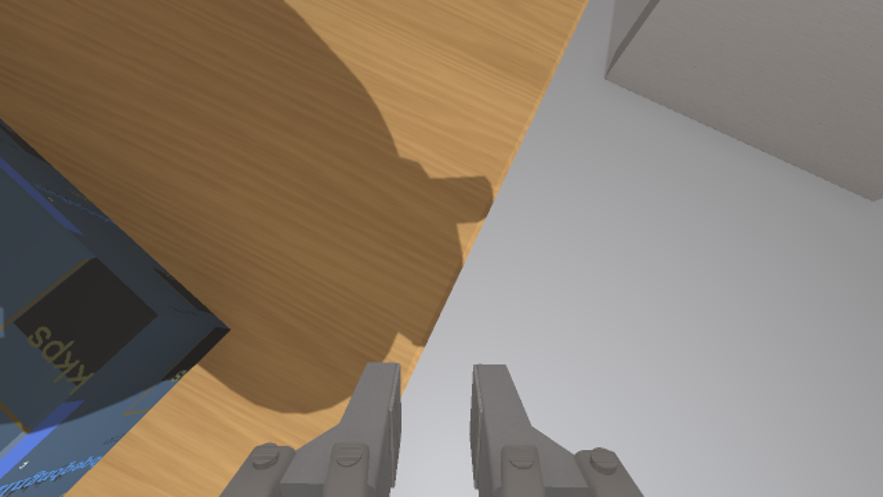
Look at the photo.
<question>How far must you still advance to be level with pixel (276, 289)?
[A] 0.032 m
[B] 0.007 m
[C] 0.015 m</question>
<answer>[A] 0.032 m</answer>
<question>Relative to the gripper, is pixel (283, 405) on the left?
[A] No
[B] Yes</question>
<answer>[B] Yes</answer>
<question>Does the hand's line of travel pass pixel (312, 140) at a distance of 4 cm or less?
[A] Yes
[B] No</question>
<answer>[B] No</answer>
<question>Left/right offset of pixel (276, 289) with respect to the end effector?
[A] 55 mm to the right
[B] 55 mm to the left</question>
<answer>[B] 55 mm to the left</answer>
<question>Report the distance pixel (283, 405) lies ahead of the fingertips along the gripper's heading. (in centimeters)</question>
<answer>1.1 cm</answer>
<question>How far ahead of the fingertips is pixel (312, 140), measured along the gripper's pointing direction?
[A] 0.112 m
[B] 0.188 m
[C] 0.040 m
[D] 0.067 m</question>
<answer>[D] 0.067 m</answer>
